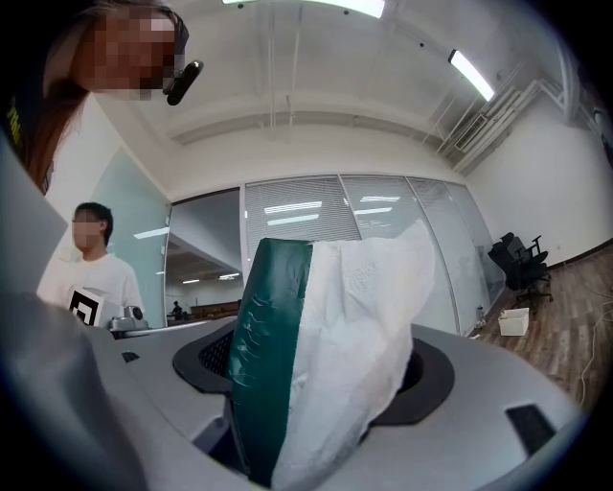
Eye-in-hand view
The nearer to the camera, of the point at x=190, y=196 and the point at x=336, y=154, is the point at x=190, y=196.
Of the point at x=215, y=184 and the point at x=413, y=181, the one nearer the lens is the point at x=215, y=184.
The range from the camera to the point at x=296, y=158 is 1.51 meters.
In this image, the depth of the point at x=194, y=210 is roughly 1.24 meters.
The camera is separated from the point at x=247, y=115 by 1.33 meters.
